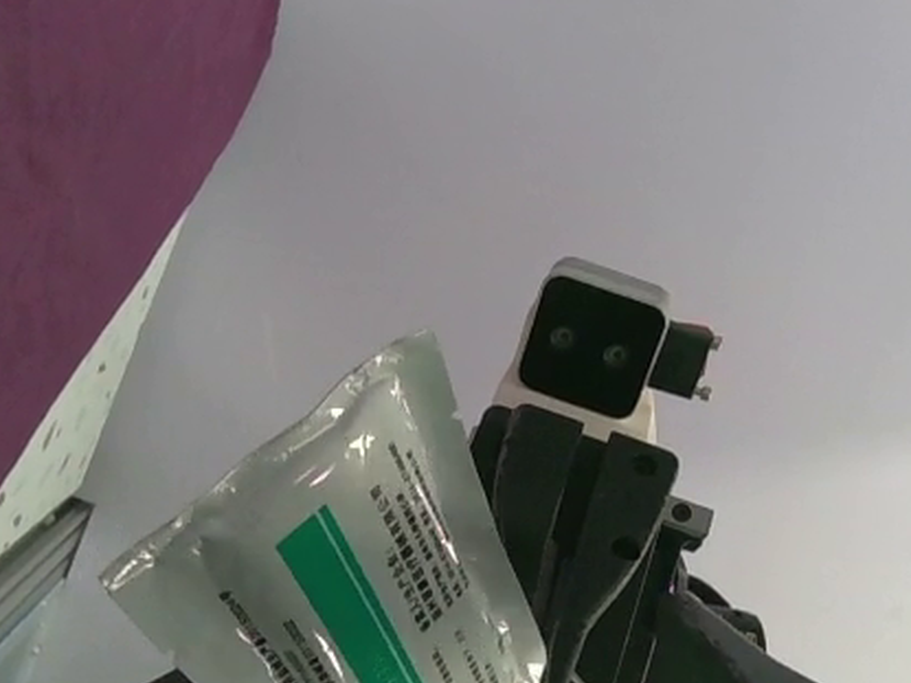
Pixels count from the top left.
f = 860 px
> How far left or right of the fingertips is the cloth located at column 34, row 88? Reply in plain English.
From here, 182 mm left.
> How far must the jaws travel forward to reach the level of the cloth located at column 34, row 88? Reply in plain English.
Roughly 244 mm ahead of the tips.
